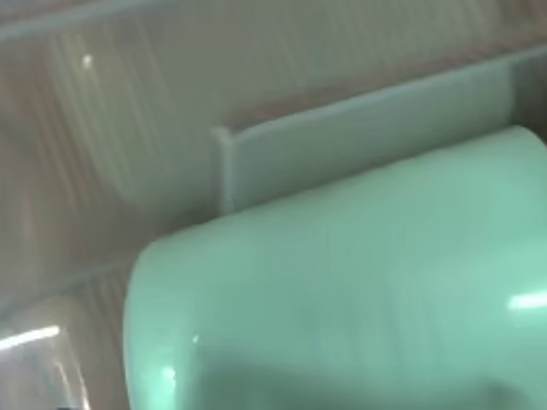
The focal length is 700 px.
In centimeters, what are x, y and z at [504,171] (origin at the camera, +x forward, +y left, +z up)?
(12.4, -4.2, 0.6)

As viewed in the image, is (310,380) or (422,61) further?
(422,61)

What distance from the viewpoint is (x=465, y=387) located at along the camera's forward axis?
4.64 inches

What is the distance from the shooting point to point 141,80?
0.201 meters

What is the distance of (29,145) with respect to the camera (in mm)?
198

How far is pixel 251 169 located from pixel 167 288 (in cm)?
6.9

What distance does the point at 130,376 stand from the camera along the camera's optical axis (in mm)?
130

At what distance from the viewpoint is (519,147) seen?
0.128 m

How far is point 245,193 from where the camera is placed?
197 mm

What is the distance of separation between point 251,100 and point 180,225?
0.041 meters

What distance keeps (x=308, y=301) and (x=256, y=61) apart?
0.316 ft

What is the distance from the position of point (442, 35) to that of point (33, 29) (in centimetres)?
11.8

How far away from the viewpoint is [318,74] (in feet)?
0.662

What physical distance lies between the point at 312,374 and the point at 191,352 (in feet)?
0.073

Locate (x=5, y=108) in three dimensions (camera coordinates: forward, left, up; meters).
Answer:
(0.199, 0.075, 0.027)

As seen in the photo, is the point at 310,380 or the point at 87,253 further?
the point at 87,253

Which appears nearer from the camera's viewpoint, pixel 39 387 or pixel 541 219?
pixel 541 219

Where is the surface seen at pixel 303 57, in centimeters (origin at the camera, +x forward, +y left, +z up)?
(20.2, -0.9, 4.3)

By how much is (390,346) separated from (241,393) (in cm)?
2.8

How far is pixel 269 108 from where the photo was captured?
20.0 cm

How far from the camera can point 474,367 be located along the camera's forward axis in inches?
4.62
